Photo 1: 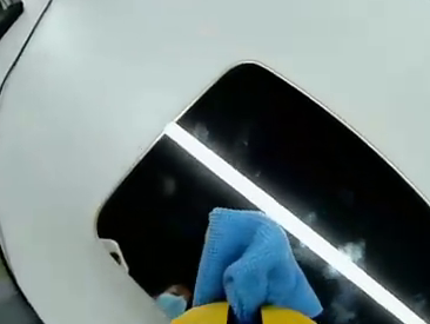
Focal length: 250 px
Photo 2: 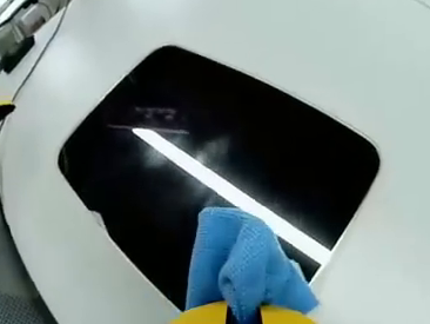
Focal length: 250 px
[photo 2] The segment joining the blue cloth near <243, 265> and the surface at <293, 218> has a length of 52 mm.
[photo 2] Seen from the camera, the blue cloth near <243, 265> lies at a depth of 98 mm.
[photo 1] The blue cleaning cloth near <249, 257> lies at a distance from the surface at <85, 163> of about 131 mm.
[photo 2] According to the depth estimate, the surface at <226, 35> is 228 mm from the camera.
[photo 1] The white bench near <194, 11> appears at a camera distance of 196 mm.
